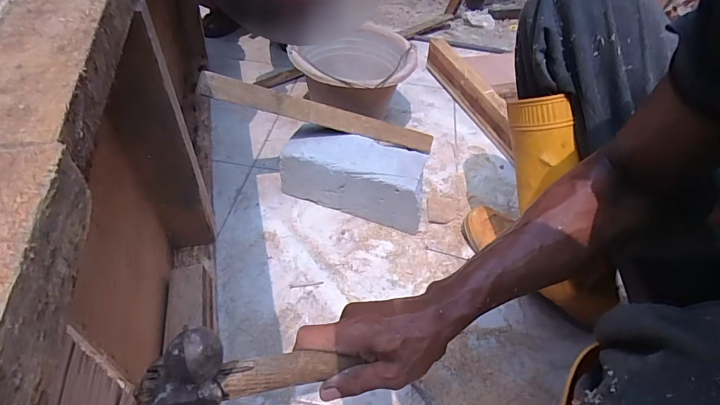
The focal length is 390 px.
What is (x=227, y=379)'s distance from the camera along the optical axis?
10.64 inches

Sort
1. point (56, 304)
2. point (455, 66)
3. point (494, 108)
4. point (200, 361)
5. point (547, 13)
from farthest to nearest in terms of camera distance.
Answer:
point (455, 66) > point (494, 108) > point (547, 13) > point (200, 361) > point (56, 304)

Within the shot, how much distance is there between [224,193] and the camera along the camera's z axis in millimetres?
713

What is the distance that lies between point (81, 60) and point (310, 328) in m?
0.237

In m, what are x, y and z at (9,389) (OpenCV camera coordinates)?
(-0.104, 0.056, 0.117)

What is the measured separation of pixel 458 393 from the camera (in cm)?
50.6

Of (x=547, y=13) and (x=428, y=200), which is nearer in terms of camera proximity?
(x=547, y=13)

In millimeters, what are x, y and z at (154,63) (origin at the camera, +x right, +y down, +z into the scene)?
(-205, -139, 393)

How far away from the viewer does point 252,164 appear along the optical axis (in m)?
0.781

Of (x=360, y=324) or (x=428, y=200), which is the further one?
(x=428, y=200)

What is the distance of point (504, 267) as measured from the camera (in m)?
0.345

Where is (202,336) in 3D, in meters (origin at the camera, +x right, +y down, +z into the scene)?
(-0.096, 0.082, 0.241)

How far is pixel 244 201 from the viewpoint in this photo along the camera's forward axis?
2.313 feet

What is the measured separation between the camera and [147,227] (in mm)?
462

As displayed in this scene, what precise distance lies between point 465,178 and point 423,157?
6.04 inches

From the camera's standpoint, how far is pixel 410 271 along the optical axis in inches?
24.75

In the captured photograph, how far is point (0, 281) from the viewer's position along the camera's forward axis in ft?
0.410

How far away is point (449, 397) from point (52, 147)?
0.495 metres

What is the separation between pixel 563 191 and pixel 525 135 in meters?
0.149

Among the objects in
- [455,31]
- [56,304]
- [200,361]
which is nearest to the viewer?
[56,304]

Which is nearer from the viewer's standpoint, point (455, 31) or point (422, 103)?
point (422, 103)

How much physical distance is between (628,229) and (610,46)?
0.195m

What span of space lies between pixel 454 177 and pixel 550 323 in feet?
1.060
